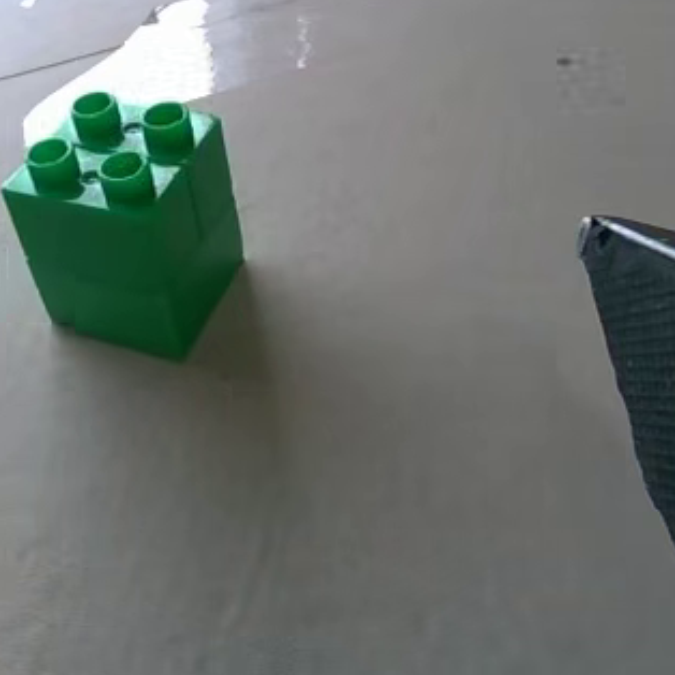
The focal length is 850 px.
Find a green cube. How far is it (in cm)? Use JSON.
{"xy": [125, 222], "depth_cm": 14.5}
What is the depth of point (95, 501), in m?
0.144
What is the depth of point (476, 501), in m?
0.131
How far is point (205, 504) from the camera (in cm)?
14.0
